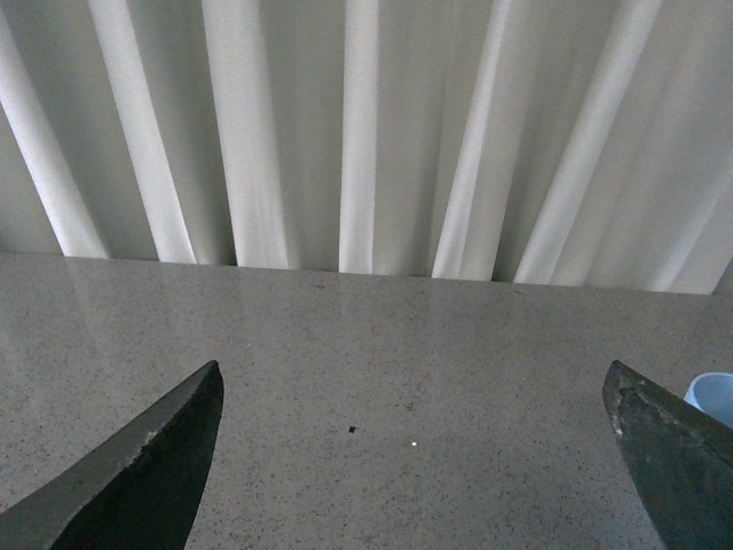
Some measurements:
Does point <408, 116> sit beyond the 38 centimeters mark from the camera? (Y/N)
Y.

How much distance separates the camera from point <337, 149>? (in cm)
59.2 centimeters.

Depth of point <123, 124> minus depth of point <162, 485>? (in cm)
48.5 centimeters.

